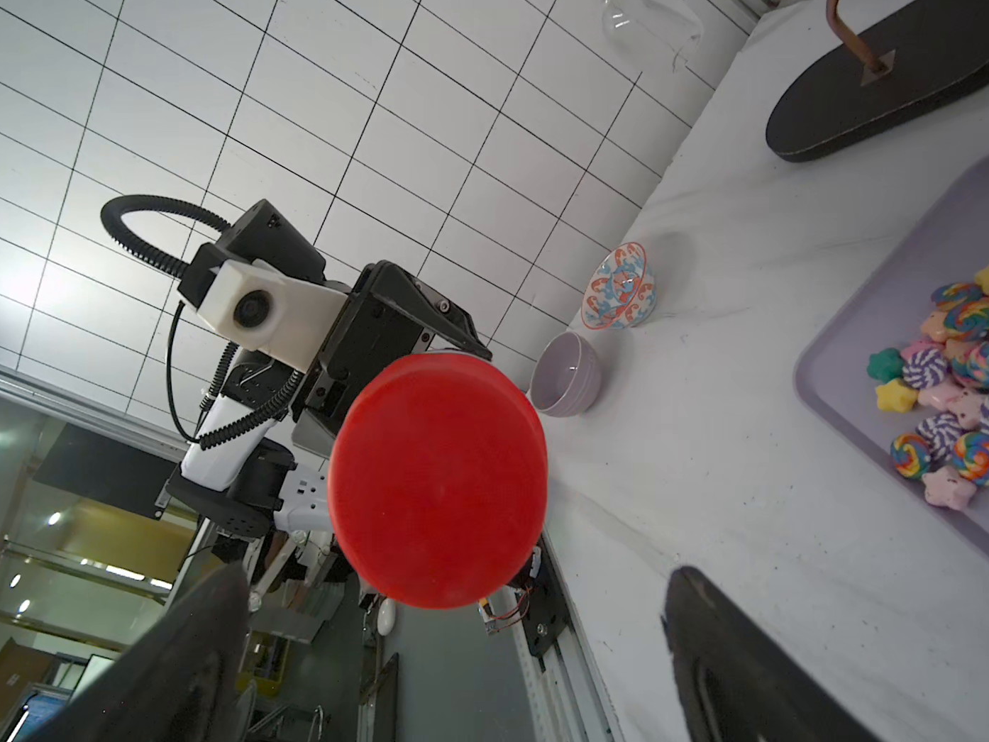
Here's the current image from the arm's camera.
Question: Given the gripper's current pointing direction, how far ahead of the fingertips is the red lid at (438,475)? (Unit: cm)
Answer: Roughly 3.5 cm

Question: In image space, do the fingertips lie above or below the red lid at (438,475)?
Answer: Below

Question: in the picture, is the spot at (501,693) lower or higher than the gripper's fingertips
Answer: Lower

